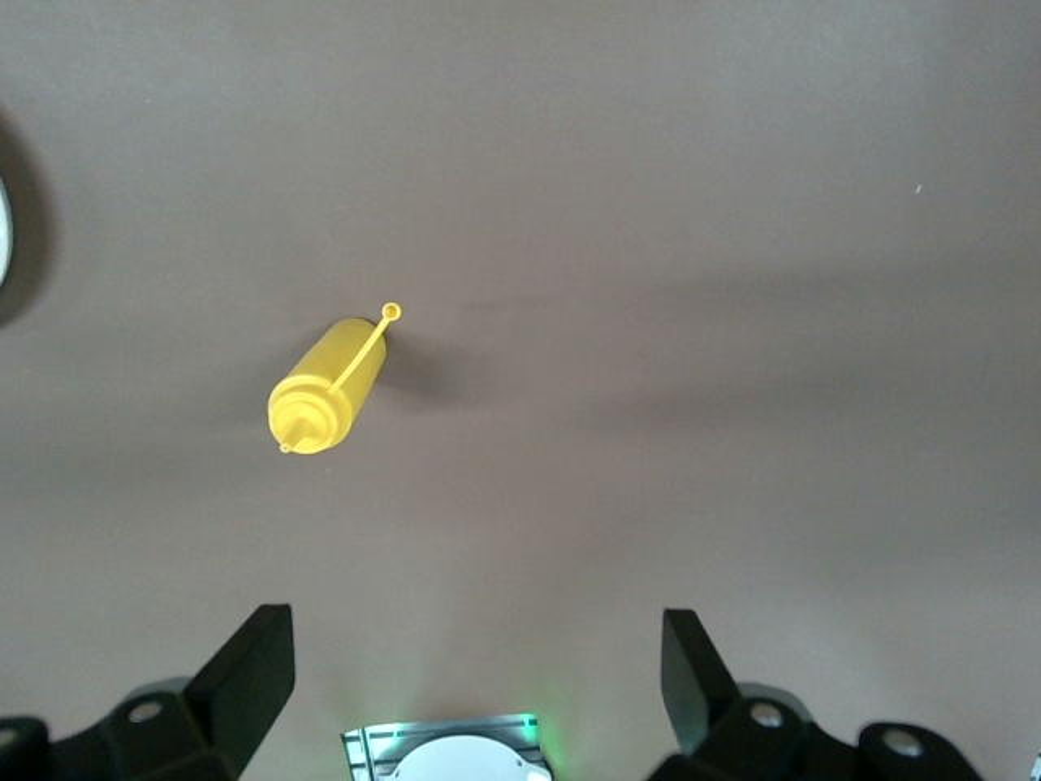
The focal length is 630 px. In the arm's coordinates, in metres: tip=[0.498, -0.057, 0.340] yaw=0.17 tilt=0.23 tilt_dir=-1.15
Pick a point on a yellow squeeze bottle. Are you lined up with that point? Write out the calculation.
Yellow squeeze bottle: pixel (313, 407)
Where the gripper would land: (480, 324)
Offset right in the image ≈ -0.093 m
Offset up in the image ≈ -0.010 m
Image right, in the arm's axes = (cos(yaw), sin(yaw)) = (cos(0.17), sin(0.17)) = (0.986, 0.169)
Image up, in the arm's axes = (-sin(yaw), cos(yaw)) = (-0.169, 0.986)
Move = offset right * image right + offset up * image up = -0.093 * (0.986, 0.169) + (-0.010) * (-0.169, 0.986) = (-0.090, -0.026) m
Target = tip + move = (0.498, -0.057) + (-0.090, -0.026) = (0.408, -0.083) m
Distance to move = sqrt((-0.090)^2 + (-0.026)^2) = 0.094 m
Lined up (within 0.02 m)? 0.094 >= 0.02, so no
